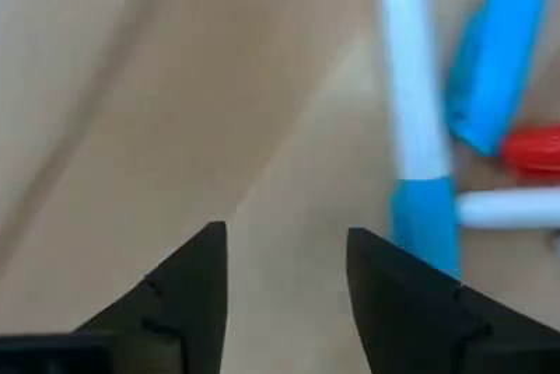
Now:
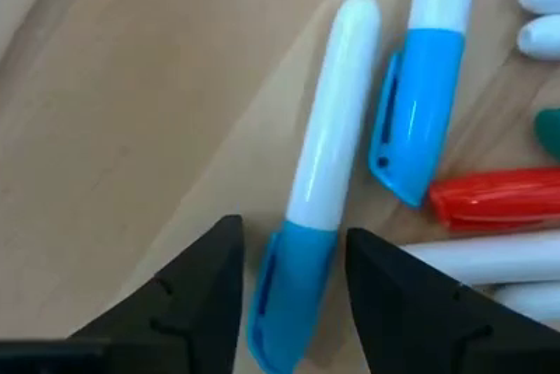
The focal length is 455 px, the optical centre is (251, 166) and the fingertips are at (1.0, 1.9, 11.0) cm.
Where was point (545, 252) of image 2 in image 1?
out of view
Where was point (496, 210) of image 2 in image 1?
out of view
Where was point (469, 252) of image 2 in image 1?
[539, 200]
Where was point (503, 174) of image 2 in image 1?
out of view
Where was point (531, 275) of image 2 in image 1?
out of view
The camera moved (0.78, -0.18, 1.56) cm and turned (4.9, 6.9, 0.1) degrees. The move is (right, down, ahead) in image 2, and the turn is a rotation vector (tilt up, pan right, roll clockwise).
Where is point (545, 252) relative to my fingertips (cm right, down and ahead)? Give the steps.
Match in image 1: out of view, so can't triangulate
Depth by eye ≈ 10.4 cm
Right of the camera = (x − centre x) × depth / focal length = (545 − 251) × 10.4 / 455 = 6.7 cm
Down from the camera = (y − centre y) × depth / focal length = (252 − 166) × 10.4 / 455 = 2.0 cm
Offset = (right, down, depth) − fingertips = (6.7, 2.0, 10.4) − (1.0, 1.9, 11.0) = (5.7, 0.1, -0.6) cm
Is that point where the fingertips would close? no
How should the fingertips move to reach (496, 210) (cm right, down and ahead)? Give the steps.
Match in image 1: out of view, so can't triangulate
Depth by eye ≈ 10.0 cm
Right of the camera = (x − centre x) × depth / focal length = (496 − 251) × 10.0 / 455 = 5.4 cm
Down from the camera = (y − centre y) × depth / focal length = (210 − 166) × 10.0 / 455 = 1.0 cm
Offset = (right, down, depth) − fingertips = (5.4, 1.0, 10.0) − (1.0, 1.9, 11.0) = (4.4, -0.9, -1.0) cm
Is that point where the fingertips would close? maybe
